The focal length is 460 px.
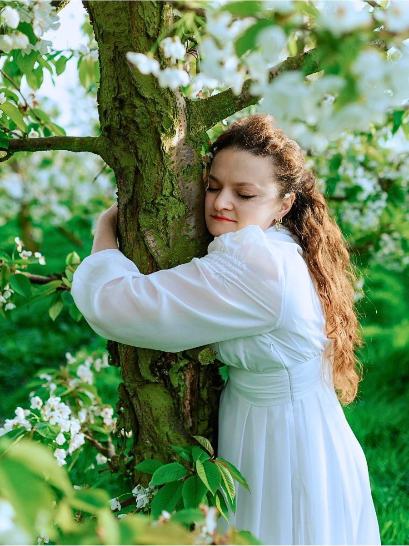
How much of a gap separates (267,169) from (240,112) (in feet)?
6.54

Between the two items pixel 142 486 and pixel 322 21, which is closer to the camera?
pixel 322 21

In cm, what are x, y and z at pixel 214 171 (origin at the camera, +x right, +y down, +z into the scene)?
(3, -32, 148)

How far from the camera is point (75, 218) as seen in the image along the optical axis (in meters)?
4.95

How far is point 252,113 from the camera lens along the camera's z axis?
164cm

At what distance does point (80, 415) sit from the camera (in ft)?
6.17

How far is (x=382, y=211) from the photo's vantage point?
3.69 m

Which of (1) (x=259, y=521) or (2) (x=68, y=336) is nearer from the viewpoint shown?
(1) (x=259, y=521)

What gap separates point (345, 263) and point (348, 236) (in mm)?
2033

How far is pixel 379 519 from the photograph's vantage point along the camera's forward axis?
2.56 meters

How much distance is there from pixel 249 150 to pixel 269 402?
0.79 meters

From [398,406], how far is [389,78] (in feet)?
11.7

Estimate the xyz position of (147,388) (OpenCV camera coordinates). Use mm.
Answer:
(-183, 373, 1501)

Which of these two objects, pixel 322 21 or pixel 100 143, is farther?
pixel 100 143

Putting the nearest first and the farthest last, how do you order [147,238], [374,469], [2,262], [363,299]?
[147,238] → [2,262] → [374,469] → [363,299]

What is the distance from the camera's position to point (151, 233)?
4.63 feet

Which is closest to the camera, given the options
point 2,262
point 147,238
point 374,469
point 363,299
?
point 147,238

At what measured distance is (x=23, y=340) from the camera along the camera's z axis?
5055mm

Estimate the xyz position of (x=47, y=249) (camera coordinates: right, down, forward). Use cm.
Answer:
(-248, -38, 733)

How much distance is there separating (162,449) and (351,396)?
81cm

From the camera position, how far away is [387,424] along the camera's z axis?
11.3 ft

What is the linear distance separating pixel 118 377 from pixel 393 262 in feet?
10.0

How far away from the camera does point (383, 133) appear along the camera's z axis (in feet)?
9.91
